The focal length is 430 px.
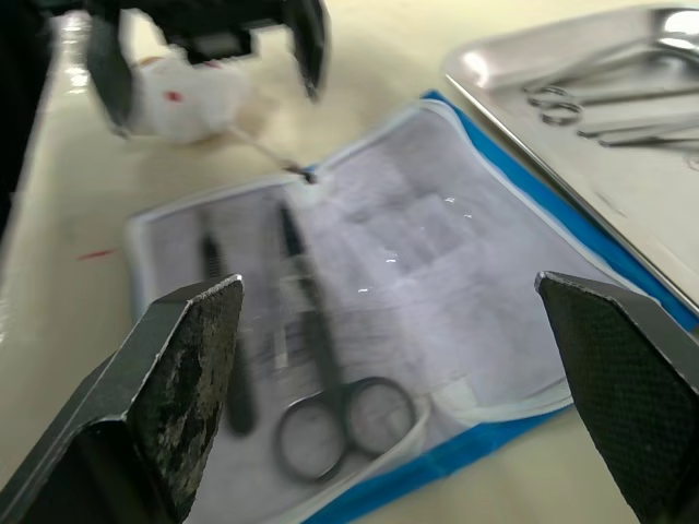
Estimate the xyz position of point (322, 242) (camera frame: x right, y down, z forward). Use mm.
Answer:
(-13, -7, 195)

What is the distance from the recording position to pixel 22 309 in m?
0.193

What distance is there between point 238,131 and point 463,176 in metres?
0.151

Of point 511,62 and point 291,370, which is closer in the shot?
point 291,370

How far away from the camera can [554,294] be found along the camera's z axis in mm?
93

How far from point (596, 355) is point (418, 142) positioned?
174 millimetres

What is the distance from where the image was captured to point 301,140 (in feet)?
0.868

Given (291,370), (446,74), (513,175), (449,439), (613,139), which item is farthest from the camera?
(446,74)

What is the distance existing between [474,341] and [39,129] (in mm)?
339

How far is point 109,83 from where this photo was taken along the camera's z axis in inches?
6.64

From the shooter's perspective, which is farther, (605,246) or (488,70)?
(488,70)

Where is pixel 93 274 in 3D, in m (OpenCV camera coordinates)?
(-0.123, 0.008, 0.203)

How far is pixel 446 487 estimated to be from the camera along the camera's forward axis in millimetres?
125

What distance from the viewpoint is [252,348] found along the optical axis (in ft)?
0.528

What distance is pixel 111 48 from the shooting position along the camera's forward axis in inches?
6.96

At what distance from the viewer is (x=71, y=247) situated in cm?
21.8

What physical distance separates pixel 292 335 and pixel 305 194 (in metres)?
0.082

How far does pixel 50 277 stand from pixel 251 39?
0.509ft

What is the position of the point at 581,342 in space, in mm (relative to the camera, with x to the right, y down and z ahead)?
(44, 16, 82)

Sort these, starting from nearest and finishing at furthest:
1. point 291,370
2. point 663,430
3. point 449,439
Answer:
point 663,430 → point 449,439 → point 291,370

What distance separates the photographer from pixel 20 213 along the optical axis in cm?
24.2

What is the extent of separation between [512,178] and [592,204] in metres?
0.037

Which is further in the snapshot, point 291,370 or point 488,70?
point 488,70
